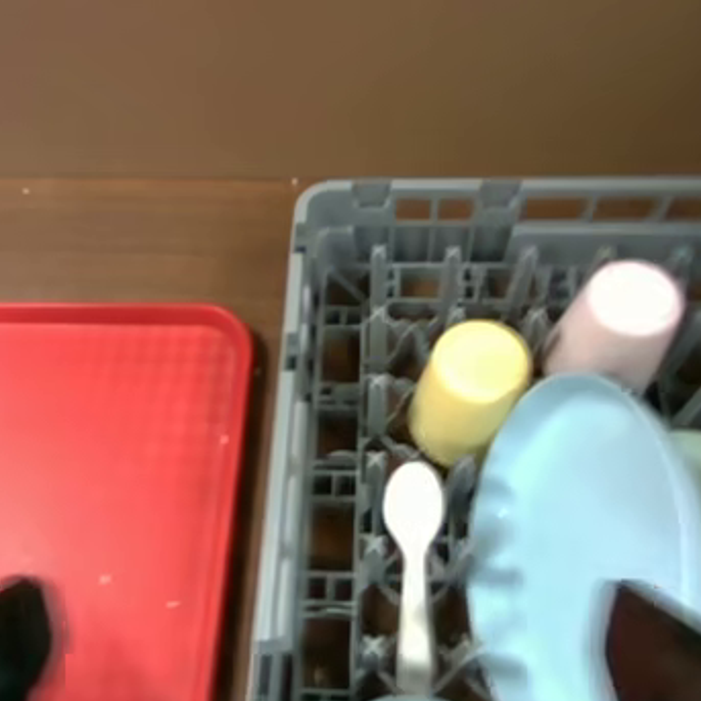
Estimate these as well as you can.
(1) Please find the distance between the yellow cup and the gripper's fingertips. Answer in m.
Solution: 0.300 metres
